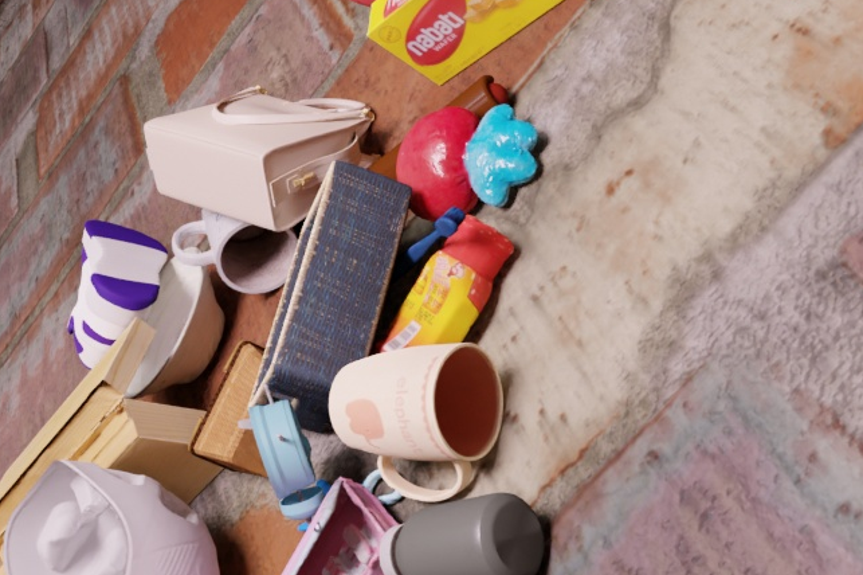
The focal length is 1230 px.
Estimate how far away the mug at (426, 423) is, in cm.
87.2
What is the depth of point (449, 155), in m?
0.96
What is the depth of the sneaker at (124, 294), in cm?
130.5
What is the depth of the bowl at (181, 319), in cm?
128.0
